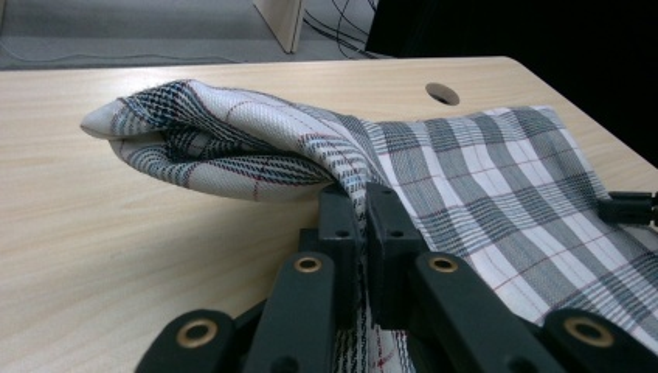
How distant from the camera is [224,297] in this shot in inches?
8.24

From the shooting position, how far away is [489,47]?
1.330 metres

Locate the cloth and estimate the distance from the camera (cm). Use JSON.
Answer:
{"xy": [233, 146], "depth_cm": 14.1}

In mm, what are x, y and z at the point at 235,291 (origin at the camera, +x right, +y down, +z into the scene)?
(-59, 66, 213)

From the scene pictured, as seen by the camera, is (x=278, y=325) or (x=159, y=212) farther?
(x=159, y=212)

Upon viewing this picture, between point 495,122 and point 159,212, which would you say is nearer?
point 159,212

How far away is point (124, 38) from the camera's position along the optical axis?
1493mm

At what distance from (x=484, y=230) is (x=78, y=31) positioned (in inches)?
71.50

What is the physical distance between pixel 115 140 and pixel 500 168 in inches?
13.23

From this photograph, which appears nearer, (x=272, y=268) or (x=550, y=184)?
(x=272, y=268)

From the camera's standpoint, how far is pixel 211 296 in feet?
0.681

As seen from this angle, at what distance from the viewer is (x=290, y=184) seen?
137 mm

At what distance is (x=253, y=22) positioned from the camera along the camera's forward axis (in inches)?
74.52

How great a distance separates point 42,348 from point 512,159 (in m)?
0.406

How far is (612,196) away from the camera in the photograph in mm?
347

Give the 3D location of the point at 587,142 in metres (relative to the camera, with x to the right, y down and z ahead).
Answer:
(0.364, -0.063, 0.469)

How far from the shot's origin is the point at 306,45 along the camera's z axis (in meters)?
1.848

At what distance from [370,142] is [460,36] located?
4.548ft
